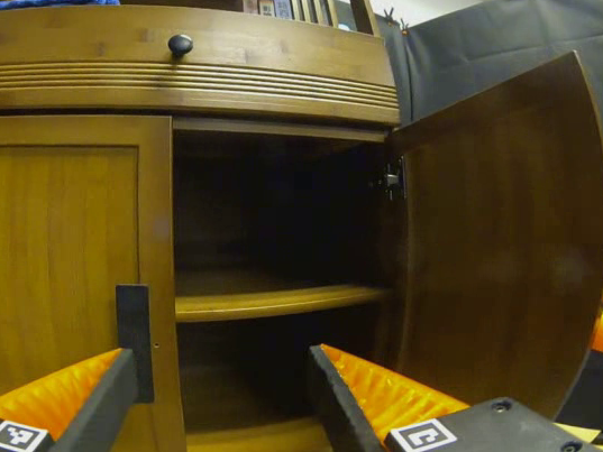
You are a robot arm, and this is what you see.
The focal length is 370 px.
Prompt: What distance is the wooden shoe cabinet near (166,80) from the camera at in millimeters? Leave out the unit.
Response: 322

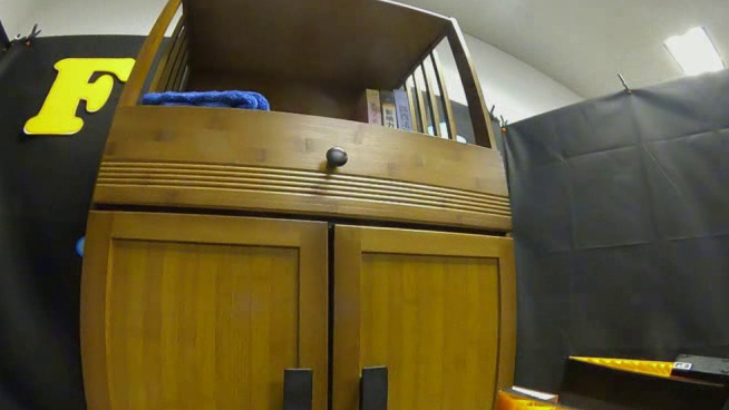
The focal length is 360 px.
Prompt: What distance is pixel (519,185) from the camera at in millimeters? Leave out the unit.
Response: 1442

